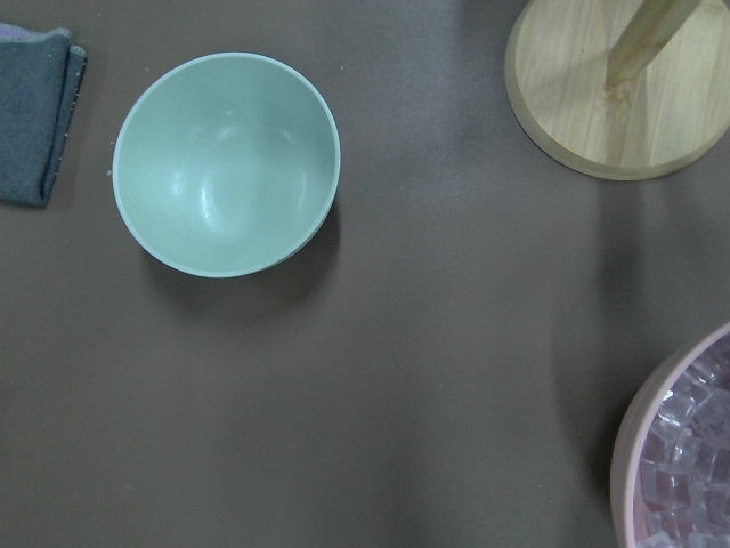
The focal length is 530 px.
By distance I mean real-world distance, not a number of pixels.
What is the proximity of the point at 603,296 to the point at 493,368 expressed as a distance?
0.083 metres

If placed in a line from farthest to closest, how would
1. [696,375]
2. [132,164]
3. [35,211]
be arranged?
1. [35,211]
2. [132,164]
3. [696,375]

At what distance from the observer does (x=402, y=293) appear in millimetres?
342

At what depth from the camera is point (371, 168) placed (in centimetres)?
35.5

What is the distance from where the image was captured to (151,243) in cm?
30.2

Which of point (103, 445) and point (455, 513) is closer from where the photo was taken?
point (455, 513)

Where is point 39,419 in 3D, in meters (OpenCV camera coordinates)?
(-0.218, 0.098, 0.350)

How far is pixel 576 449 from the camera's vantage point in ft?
1.049

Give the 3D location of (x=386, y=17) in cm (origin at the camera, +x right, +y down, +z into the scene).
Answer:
(1.4, -17.8, 36.9)

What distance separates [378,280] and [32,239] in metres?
0.244

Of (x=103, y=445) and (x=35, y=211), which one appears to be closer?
(x=103, y=445)

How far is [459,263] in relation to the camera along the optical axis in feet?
1.119

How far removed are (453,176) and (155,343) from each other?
0.226 metres

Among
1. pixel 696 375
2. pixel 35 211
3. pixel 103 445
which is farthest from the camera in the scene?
pixel 35 211

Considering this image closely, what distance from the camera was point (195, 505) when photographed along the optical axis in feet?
1.096

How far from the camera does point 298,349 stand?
0.342 meters

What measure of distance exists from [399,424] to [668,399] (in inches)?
5.93

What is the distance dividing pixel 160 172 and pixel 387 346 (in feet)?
0.592

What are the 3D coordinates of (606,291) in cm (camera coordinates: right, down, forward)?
(15.1, 1.2, 33.1)

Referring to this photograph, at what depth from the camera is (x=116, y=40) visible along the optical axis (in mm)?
384

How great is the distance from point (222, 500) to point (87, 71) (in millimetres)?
315

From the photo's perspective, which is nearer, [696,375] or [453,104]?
[696,375]

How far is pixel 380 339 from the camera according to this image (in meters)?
0.339
